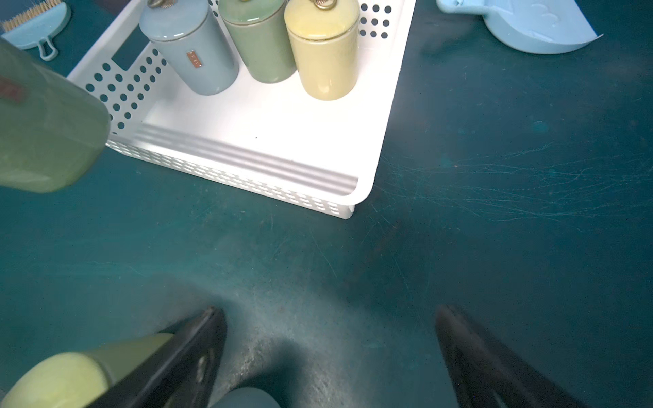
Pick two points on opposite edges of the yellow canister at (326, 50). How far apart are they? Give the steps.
Physical size ≈ 7.5 cm
Endpoints: (292, 50), (357, 50)
Apparent size = 357 - 292 = 65 px
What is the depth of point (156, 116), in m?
0.33
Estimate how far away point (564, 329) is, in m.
0.20
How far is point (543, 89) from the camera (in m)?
0.29
